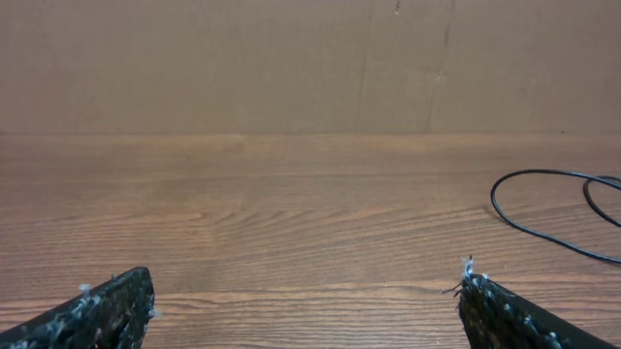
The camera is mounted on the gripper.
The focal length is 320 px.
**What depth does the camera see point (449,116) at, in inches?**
Roughly 25 inches

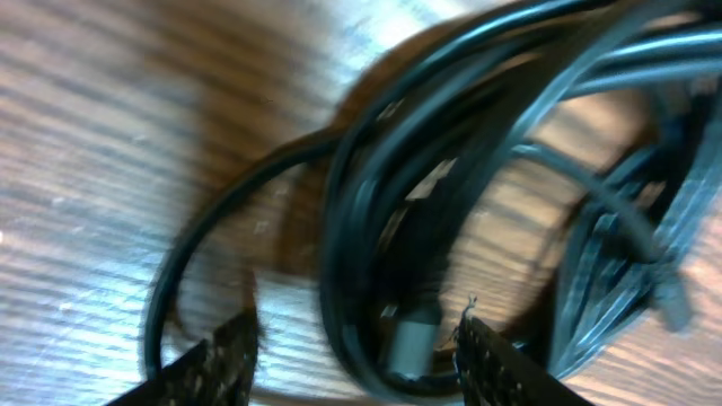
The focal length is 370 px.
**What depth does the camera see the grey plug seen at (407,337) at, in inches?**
Roughly 4 inches

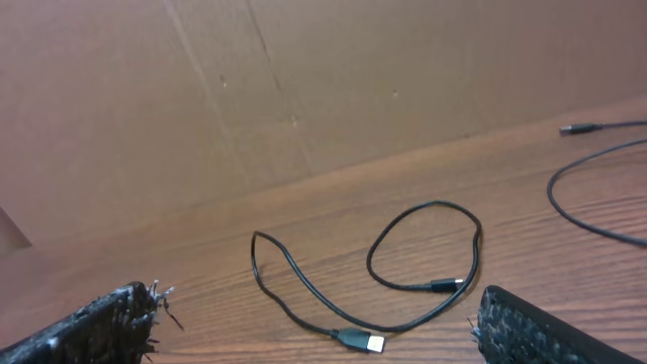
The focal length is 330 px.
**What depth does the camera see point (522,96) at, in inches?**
Roughly 21 inches

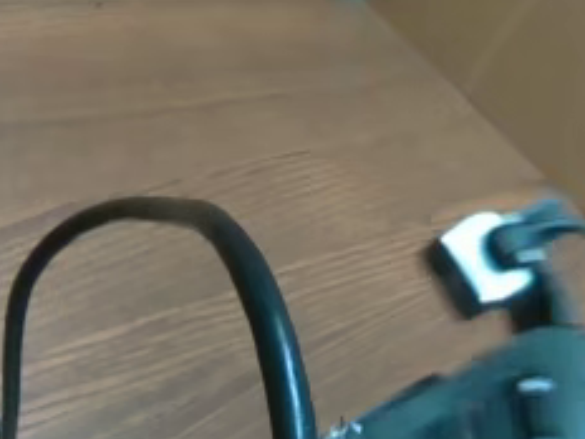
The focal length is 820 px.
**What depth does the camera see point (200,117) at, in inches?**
Roughly 32 inches

